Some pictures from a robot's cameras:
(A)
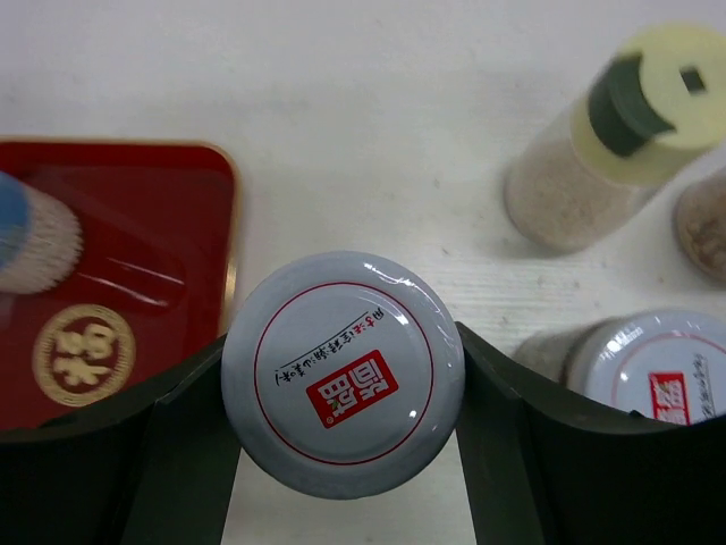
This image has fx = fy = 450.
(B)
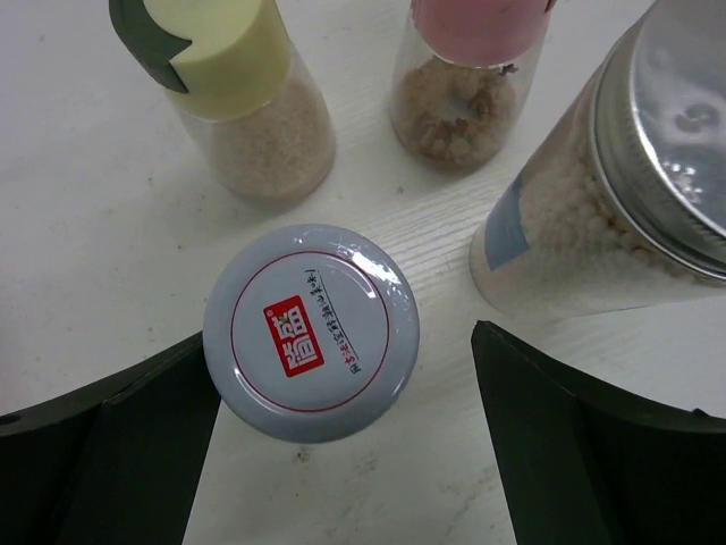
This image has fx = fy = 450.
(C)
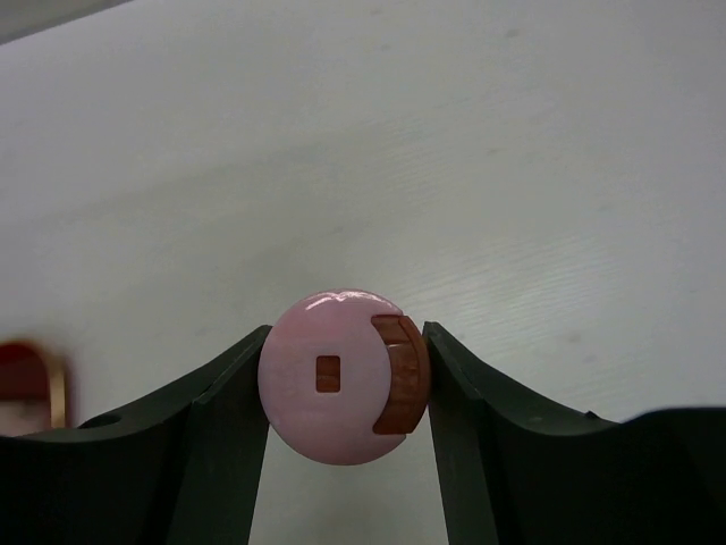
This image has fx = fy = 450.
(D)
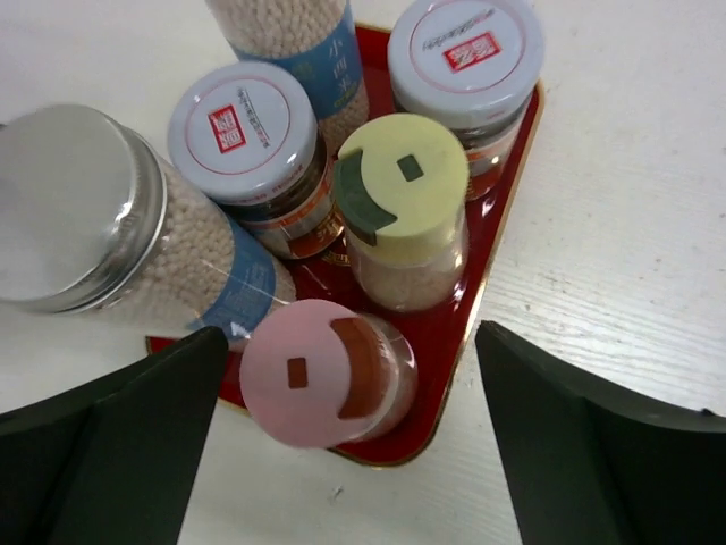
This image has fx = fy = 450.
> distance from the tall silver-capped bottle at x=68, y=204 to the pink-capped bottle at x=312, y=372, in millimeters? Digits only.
80
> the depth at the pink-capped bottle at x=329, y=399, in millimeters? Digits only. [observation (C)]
113
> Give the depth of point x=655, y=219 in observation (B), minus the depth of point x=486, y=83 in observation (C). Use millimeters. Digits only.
-208
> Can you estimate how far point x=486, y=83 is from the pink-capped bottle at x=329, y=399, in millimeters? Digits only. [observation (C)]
254
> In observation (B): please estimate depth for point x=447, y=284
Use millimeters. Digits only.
218
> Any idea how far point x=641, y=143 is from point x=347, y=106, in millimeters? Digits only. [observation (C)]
185
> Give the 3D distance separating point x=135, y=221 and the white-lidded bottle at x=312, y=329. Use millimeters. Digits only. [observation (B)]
156
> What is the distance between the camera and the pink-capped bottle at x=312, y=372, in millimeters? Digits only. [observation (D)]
133
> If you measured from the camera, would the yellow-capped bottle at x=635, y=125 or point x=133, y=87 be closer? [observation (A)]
yellow-capped bottle at x=635, y=125
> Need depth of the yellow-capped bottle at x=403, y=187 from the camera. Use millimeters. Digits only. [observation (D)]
149
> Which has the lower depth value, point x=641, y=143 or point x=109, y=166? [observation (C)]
point x=641, y=143
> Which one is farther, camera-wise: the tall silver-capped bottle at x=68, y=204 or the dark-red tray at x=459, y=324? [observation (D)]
dark-red tray
